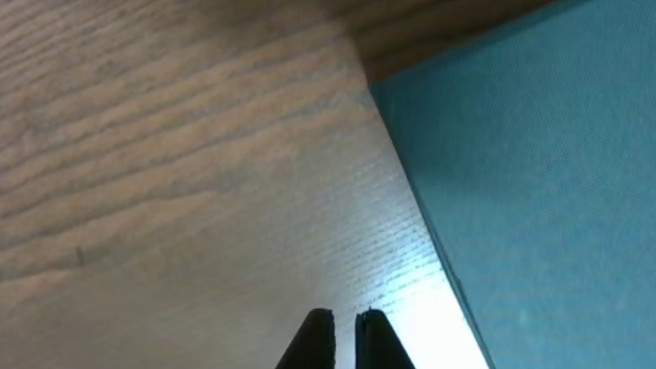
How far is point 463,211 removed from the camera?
0.139 meters

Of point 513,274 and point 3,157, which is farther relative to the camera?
point 3,157

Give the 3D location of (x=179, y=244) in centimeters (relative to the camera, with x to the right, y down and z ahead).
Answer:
(-7.3, 3.0, 23.7)

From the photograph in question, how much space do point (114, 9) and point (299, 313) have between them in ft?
0.559

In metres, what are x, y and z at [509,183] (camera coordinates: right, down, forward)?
(0.054, 0.000, 0.136)

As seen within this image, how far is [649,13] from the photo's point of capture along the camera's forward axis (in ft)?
0.408

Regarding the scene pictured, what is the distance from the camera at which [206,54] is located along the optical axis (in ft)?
0.719

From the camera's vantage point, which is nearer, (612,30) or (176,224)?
(612,30)

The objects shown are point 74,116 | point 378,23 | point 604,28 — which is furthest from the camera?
point 74,116

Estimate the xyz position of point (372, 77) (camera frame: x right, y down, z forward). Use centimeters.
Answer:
(2.1, -5.0, 21.5)

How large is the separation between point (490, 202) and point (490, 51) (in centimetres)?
4.4

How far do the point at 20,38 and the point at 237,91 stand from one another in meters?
0.107

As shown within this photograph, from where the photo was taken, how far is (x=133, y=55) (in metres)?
0.222

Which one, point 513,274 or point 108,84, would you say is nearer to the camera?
point 513,274

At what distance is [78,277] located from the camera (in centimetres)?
24.5

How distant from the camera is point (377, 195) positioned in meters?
0.224

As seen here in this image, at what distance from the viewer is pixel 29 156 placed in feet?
0.774

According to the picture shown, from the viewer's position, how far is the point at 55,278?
0.247 meters

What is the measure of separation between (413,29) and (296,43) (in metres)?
0.054

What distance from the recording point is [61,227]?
24.1 centimetres

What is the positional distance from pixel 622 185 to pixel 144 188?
0.203 metres

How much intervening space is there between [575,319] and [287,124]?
143 millimetres

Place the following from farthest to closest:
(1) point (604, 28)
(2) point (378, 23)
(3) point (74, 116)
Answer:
(3) point (74, 116) → (2) point (378, 23) → (1) point (604, 28)
